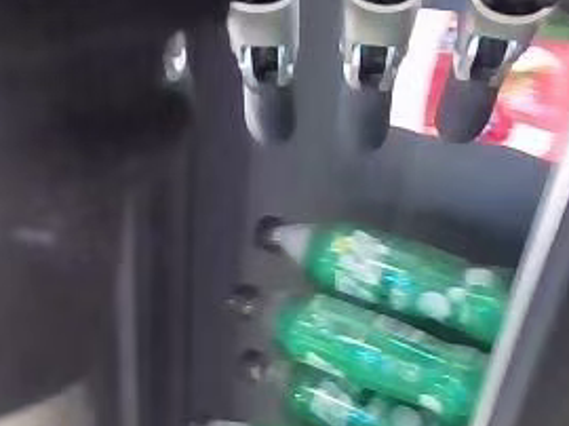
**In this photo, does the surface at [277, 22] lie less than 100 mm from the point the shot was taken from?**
no

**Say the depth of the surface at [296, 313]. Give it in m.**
approximately 0.534 m

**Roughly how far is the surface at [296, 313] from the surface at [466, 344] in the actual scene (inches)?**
approximately 5.5 in

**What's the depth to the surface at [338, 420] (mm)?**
approximately 529 mm

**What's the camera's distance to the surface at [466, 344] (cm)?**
approximately 48.7 cm

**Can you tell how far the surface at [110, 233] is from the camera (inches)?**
approximately 2.6 in

